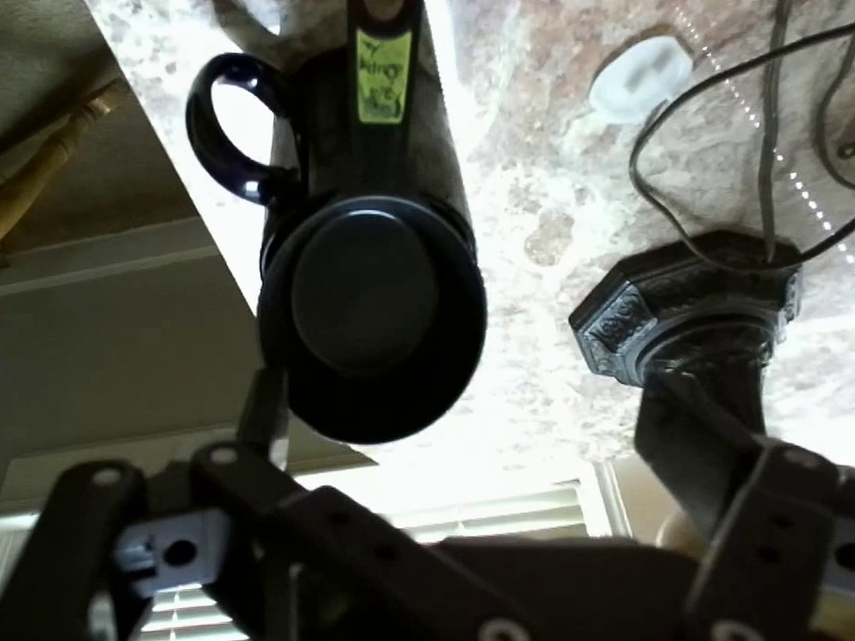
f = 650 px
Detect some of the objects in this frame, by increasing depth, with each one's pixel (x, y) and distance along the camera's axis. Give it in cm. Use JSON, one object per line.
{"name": "yellow object", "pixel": [383, 65], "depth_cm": 20.0}
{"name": "black mug", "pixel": [371, 303], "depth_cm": 22.0}
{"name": "white plastic disc", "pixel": [655, 70], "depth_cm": 28.5}
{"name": "black cable", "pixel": [770, 95], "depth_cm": 29.1}
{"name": "white window blind", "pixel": [185, 613], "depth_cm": 70.9}

